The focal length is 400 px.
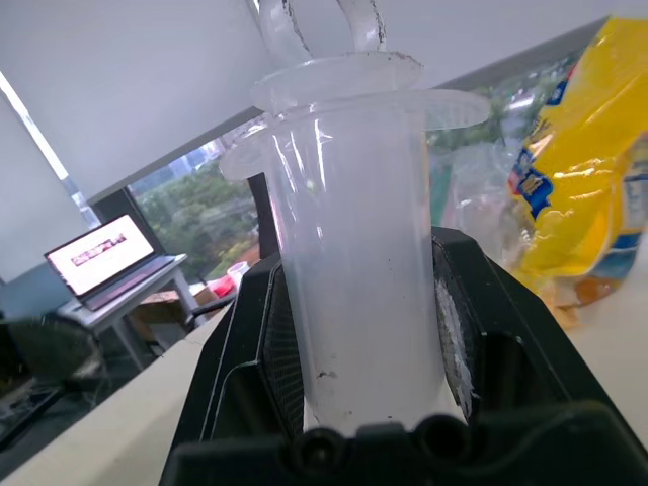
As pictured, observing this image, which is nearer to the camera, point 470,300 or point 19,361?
point 470,300

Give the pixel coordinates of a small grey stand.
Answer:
[112,308]

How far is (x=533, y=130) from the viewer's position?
373 millimetres

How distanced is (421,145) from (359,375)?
48mm

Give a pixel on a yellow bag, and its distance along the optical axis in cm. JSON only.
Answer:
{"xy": [586, 172], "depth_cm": 29.6}

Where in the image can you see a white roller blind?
[131, 71]

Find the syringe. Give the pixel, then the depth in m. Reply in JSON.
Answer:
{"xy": [353, 272], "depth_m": 0.078}

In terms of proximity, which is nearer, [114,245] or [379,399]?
[379,399]

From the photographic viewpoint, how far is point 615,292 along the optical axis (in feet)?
1.184

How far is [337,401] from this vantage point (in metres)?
0.085

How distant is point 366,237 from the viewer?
7.7cm

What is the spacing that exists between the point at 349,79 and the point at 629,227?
34.7 centimetres

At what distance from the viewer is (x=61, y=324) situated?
0.521ft

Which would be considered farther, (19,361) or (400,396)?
(19,361)

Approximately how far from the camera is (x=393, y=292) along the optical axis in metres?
0.079

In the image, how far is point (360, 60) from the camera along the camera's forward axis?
72 mm

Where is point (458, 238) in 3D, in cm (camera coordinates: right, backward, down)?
(2.9, -8.3, -0.1)

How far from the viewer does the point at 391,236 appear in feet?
0.254

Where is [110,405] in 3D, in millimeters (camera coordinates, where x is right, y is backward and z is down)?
(-279, -530, 219)

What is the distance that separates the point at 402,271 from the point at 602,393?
0.037m

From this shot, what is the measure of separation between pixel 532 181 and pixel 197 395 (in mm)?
358
